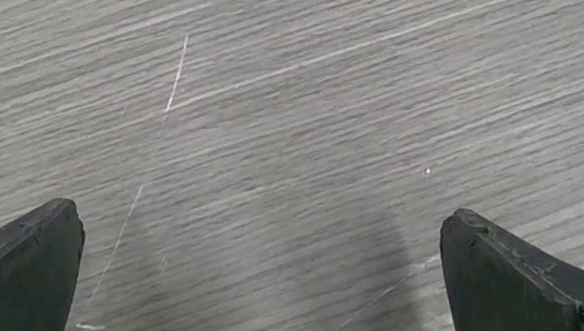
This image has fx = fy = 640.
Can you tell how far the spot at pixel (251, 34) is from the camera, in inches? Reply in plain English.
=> The z-distance from the camera to the spot at pixel (251, 34) is 8.3 inches.
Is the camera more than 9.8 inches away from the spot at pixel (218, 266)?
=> Nope
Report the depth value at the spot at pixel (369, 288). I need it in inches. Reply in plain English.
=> The depth of the spot at pixel (369, 288) is 7.2 inches.
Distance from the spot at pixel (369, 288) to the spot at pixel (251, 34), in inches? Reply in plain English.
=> The vector from the spot at pixel (251, 34) to the spot at pixel (369, 288) has a length of 3.6 inches.
